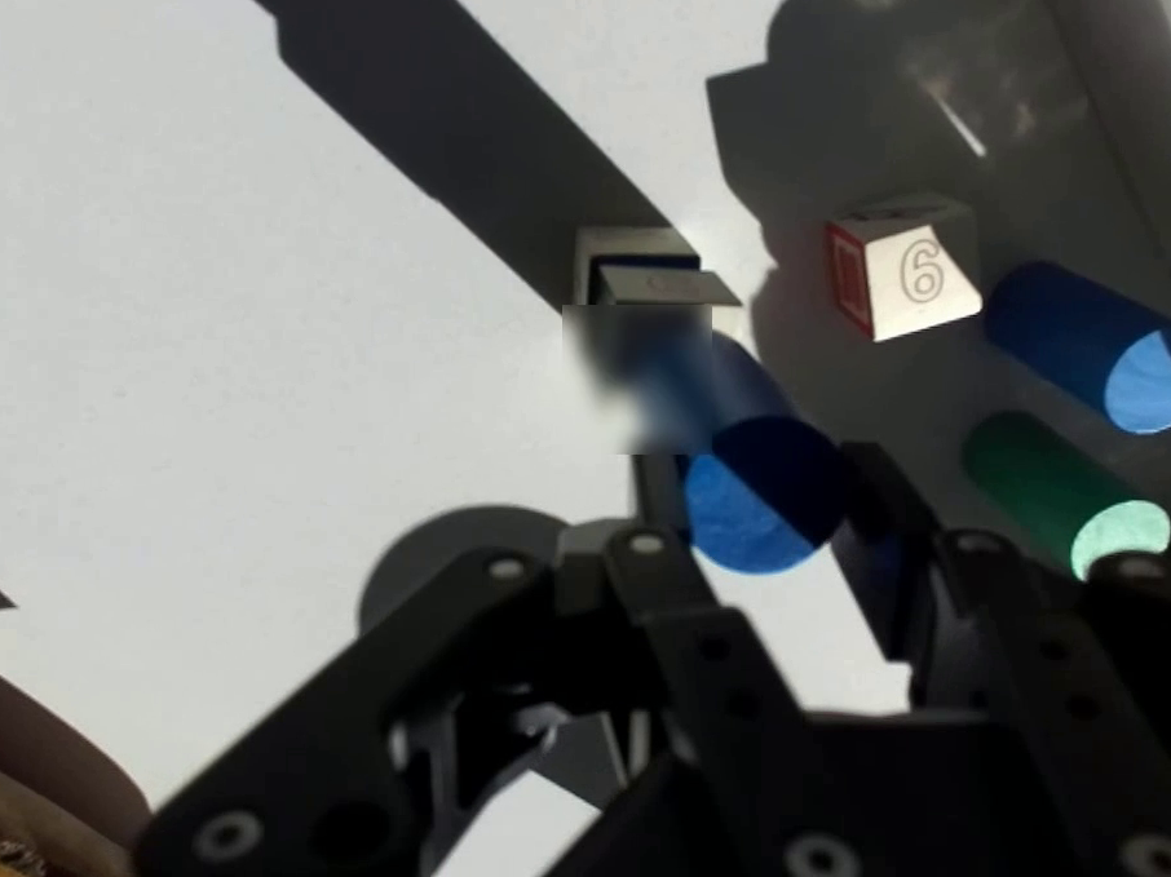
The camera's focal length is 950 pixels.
Which way does the blue block at (x=1107, y=349) travel if it's shoved inward, toward the photo's middle, left or right?
A. left
B. right
A. left

Which horizontal direction in the camera image points from the blue block at (x=1107, y=349) toward the cube at (x=900, y=242): left or right?
A. left
B. right
A. left

If this photo were rotated 180 degrees, which would then sit nearer the top edge, the green cylinder at (x=1072, y=504) or the blue block at (x=1107, y=349)?
A. the blue block
B. the green cylinder
B. the green cylinder

